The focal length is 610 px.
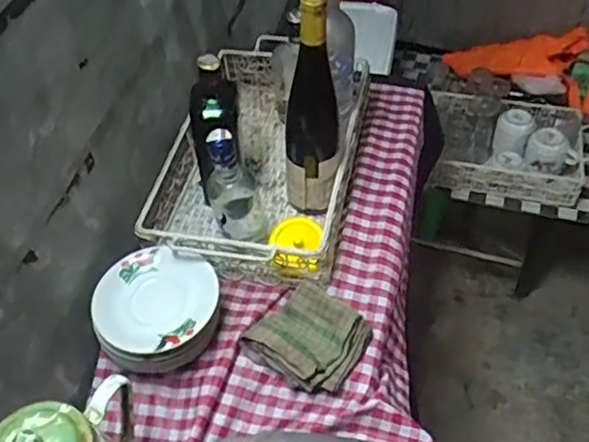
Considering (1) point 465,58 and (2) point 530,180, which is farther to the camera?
(1) point 465,58

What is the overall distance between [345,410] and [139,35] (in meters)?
0.547

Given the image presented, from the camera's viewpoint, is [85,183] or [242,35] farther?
[242,35]

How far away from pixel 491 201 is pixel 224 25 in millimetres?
715

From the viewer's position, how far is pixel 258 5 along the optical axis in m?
1.230

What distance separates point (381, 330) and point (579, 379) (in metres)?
1.042

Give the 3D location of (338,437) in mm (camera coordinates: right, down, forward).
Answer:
(51, 248, 697)

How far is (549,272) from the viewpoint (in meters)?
1.717

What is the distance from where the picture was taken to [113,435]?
2.342 feet

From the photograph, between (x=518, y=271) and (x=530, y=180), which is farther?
(x=518, y=271)

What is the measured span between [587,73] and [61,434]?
1.470m

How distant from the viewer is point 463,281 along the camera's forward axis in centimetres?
172.7

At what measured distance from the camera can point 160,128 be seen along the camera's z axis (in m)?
0.920

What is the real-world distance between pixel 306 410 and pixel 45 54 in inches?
18.90

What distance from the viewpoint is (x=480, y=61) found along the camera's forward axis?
5.071 ft

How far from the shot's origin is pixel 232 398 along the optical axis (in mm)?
724

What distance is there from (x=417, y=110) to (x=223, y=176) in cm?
41.0

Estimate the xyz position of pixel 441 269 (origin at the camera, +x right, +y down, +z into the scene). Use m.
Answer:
(0.417, 0.137, 1.725)

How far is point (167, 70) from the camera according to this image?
912mm

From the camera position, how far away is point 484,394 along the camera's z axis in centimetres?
153.8

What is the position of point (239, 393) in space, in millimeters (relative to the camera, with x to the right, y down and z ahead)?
(-65, 206, 727)

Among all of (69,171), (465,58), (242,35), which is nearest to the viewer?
(69,171)

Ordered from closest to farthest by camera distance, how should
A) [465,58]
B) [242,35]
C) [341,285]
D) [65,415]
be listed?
[65,415]
[341,285]
[242,35]
[465,58]
